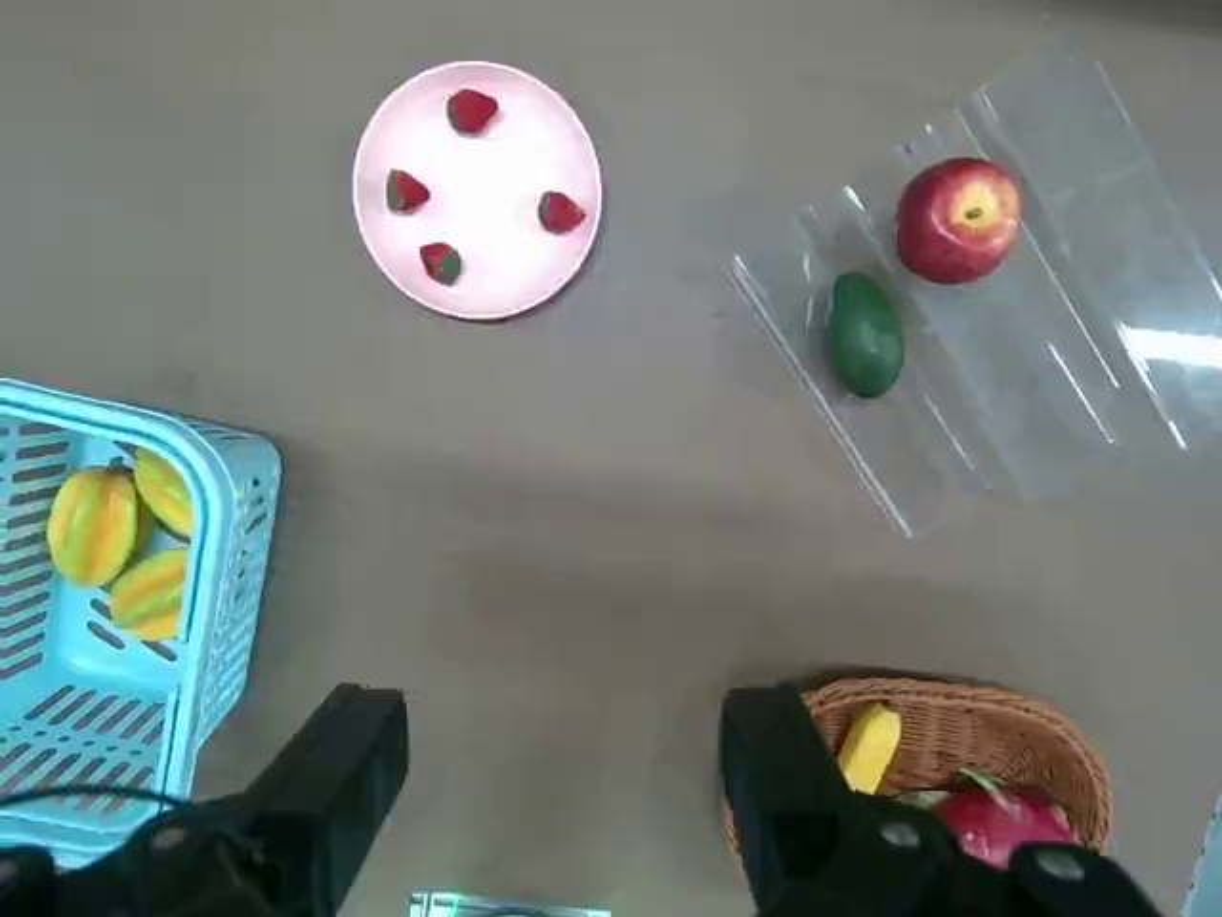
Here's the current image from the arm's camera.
Operator: If the green avocado were slid sideways to the nearer side edge of the photo, which edge would it reach, right or left?
Robot: Right
Operator: To slide the red apple to the horizontal centre of the photo, which way should it move, right or left?
Robot: Left
